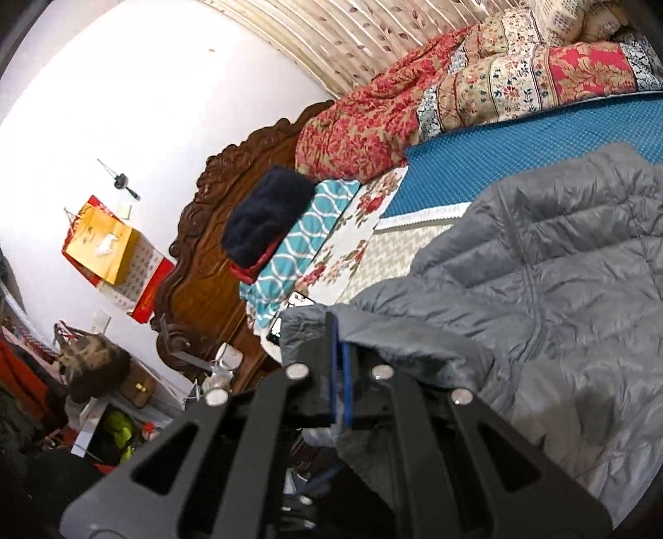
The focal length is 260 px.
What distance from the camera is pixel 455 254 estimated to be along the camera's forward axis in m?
0.29

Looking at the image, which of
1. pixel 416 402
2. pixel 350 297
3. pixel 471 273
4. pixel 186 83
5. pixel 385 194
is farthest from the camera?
pixel 186 83

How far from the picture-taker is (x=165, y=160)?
107.3cm

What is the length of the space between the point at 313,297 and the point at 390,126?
1.899ft

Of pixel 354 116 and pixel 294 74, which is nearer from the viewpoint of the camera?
pixel 354 116

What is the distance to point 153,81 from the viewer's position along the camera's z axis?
3.135ft

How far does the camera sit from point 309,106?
4.468 ft

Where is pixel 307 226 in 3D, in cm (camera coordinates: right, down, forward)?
(-9.7, -13.2, 91.4)

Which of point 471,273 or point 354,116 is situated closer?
point 471,273

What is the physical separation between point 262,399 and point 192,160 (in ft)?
4.75

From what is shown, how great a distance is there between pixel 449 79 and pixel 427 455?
0.77m

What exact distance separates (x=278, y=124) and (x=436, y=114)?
40.44 inches

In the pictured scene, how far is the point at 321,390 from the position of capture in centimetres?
7.3

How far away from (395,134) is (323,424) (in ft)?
2.64

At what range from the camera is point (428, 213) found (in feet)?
1.72

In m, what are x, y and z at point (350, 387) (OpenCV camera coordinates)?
(0.005, 0.040, 0.074)

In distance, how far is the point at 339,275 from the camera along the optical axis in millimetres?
668

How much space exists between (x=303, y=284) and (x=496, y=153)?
2.200 feet

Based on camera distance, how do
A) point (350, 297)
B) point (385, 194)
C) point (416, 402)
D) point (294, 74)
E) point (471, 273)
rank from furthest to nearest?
point (294, 74)
point (385, 194)
point (350, 297)
point (471, 273)
point (416, 402)

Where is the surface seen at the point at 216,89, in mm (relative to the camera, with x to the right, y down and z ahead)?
(-716, -1057, 1168)

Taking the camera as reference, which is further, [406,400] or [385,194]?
[385,194]

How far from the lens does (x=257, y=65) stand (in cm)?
126.4

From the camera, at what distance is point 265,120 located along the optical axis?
1332 mm
